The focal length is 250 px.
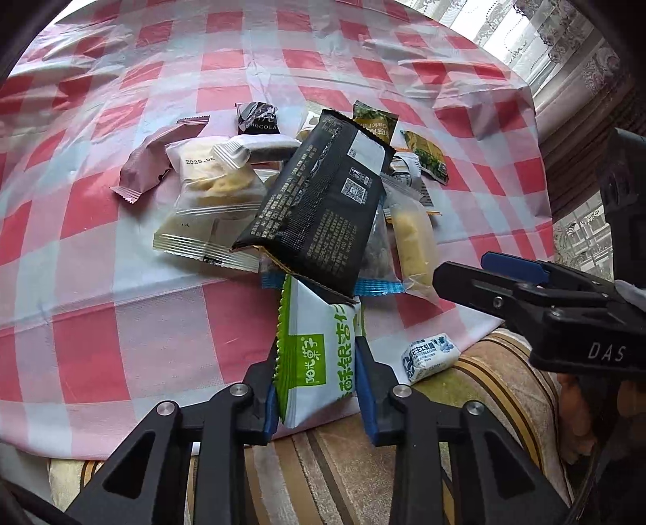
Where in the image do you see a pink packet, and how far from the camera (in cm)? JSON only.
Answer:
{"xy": [149, 161], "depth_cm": 12.2}

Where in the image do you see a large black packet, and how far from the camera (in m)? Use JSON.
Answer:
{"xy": [323, 202], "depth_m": 0.123}

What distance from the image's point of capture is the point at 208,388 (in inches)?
4.34

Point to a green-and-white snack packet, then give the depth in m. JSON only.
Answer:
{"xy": [319, 343], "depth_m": 0.094}

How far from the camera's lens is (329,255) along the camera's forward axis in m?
0.116

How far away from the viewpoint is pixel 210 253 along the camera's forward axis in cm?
12.4

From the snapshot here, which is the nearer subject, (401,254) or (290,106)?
(401,254)

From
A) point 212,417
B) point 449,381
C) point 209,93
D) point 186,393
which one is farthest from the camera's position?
point 209,93

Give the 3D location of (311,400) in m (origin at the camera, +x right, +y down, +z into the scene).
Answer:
(-0.003, 0.046, 0.087)

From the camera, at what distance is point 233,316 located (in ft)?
0.416

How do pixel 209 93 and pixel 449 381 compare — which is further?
pixel 209 93

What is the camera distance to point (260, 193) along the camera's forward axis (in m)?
0.124

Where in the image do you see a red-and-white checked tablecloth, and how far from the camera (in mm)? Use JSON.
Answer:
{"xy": [121, 282], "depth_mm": 112}

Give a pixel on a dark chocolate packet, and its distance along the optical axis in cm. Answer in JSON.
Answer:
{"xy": [256, 117], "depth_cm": 15.1}

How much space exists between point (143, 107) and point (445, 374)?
34.7 cm

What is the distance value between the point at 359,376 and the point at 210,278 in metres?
0.093

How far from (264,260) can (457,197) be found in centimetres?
21.4

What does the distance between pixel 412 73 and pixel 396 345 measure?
1.403ft

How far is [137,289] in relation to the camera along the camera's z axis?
0.375 feet

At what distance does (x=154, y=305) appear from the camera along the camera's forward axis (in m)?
0.115

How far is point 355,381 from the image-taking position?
10.0 cm

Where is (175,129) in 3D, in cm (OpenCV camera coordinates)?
(-10.1, -10.6, 13.2)
